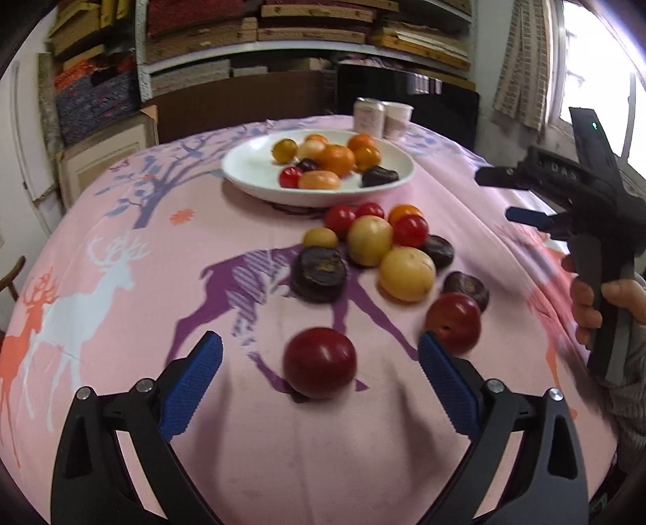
- Depth estimate for the spot at pixel (x=269, y=406), please. Answer in inches. Number only.
= 4.8
- Depth estimate for the spot at pixel (x=250, y=413), please. Answer in inches. Number only.
= 4.7
- Depth estimate for the spot at pixel (x=214, y=64), please. Answer in inches. Number only.
= 31.5
- Depth estimate for the spot at pixel (x=260, y=143), please. Answer in inches. Number only.
= 14.2
- Depth estimate for the spot at pixel (x=218, y=112), please. Answer in inches. Number only.
= 36.3
- Depth estimate for the spot at pixel (x=455, y=92), please. Answer in inches. Number only.
= 40.4
- Less than 30 inches between the lens and the spot at pixel (x=178, y=160)?
= yes
